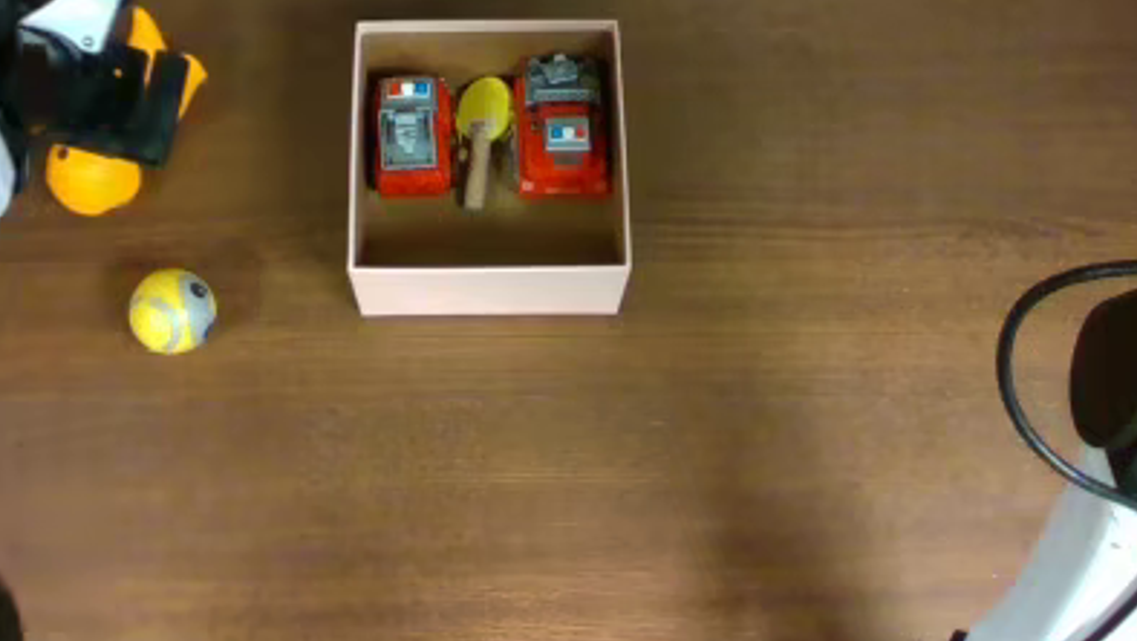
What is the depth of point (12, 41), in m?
0.577
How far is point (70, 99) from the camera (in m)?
0.697
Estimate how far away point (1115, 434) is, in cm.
53.2
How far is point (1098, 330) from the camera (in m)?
0.564
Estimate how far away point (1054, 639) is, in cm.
62.3
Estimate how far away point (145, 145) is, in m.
0.764
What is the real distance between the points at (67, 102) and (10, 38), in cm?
10.6
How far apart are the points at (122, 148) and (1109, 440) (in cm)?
51.9
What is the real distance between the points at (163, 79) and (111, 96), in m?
0.037
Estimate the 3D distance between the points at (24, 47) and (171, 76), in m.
0.181
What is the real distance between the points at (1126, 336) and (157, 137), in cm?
51.3
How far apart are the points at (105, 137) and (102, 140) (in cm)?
0.2
